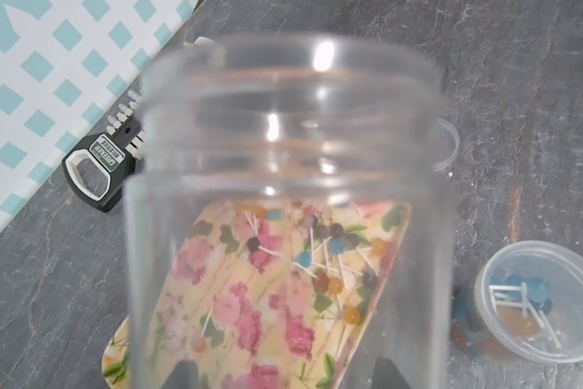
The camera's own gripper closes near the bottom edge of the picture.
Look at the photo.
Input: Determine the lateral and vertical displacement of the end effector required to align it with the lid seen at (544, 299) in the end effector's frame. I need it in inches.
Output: 5.2 to the right, 1.1 down
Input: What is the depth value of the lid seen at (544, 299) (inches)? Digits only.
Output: 6.4
